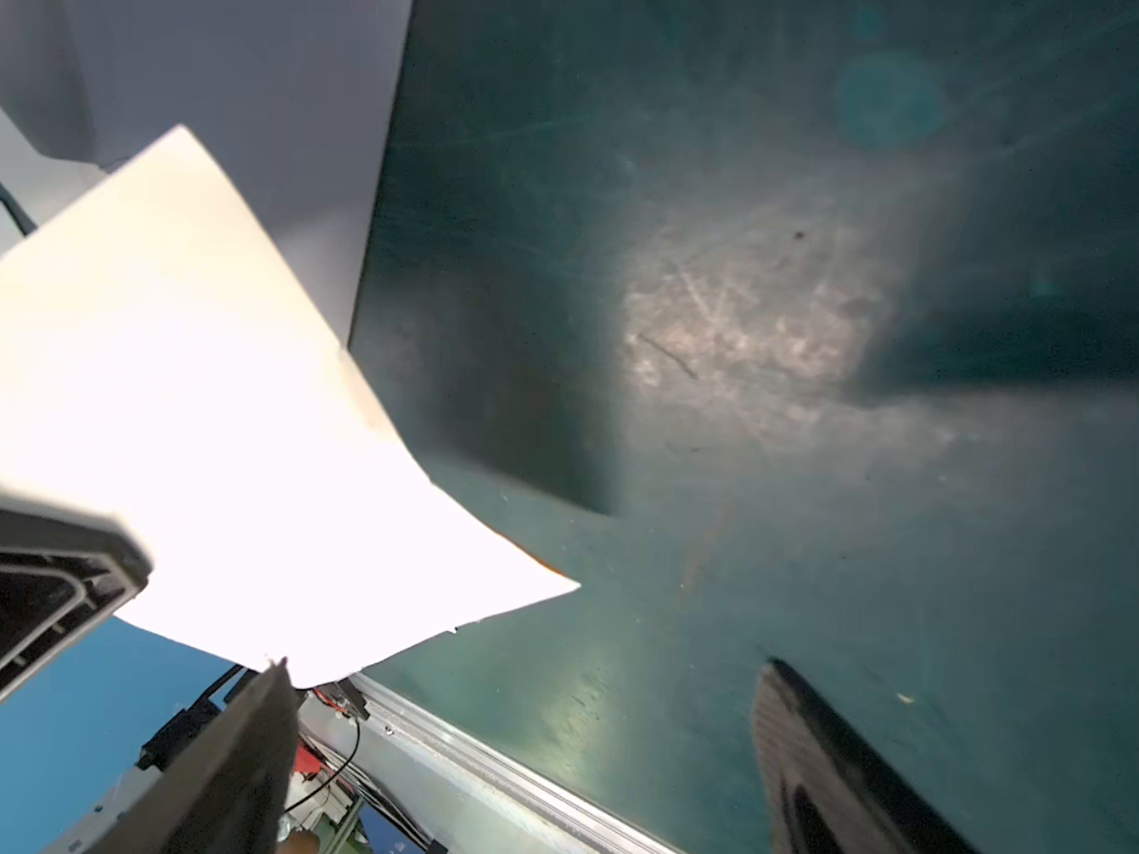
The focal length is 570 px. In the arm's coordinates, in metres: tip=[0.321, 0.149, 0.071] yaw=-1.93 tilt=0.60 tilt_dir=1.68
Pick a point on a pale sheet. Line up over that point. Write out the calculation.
Pale sheet: at (135, 383)
Where the gripper would land: (659, 446)
Error right in the picture ~ -0.088 m
Error up in the picture ~ 0.027 m
Picture right, in the arm's axes = (cos(yaw), sin(yaw)) = (cos(-1.93), sin(-1.93)) = (-0.352, -0.936)
Picture up, in the arm's axes = (-sin(yaw), cos(yaw)) = (0.936, -0.352)
Move = error right * picture right + error up * picture up = -0.088 * (-0.352, -0.936) + 0.027 * (0.936, -0.352) = (0.056, 0.073) m
Target = tip + move = (0.321, 0.149) + (0.056, 0.073) = (0.377, 0.222) m
Distance to move = sqrt(0.056**2 + 0.073**2) = 0.092 m
Lined up before the move (within 0.02 m)? 0.092 >= 0.02, so no
